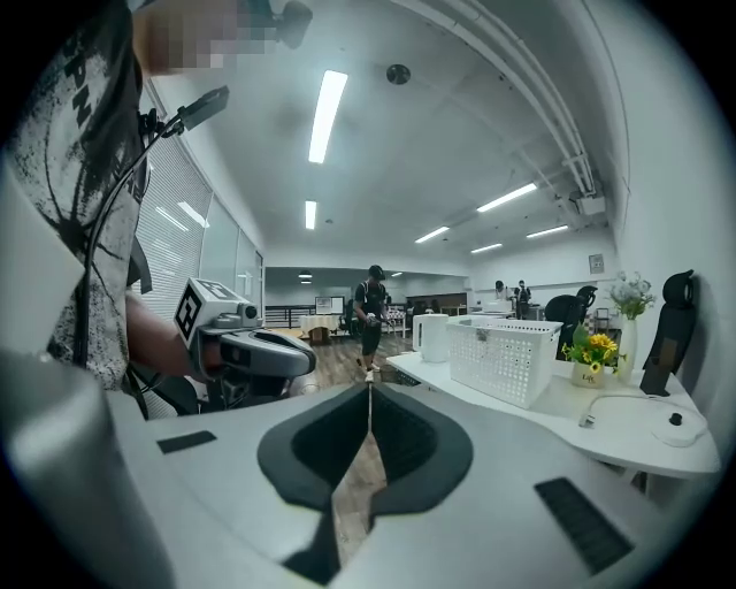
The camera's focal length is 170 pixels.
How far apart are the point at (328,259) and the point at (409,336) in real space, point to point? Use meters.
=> 3.47m
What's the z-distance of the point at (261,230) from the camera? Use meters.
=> 4.44m
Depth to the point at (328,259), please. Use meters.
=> 5.31m
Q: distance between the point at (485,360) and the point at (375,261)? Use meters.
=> 5.46m
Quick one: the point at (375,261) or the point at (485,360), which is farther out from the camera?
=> the point at (375,261)
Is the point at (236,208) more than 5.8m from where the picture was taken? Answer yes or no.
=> no
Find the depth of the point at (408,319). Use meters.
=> 5.29m
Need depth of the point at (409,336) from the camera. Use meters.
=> 5.14m
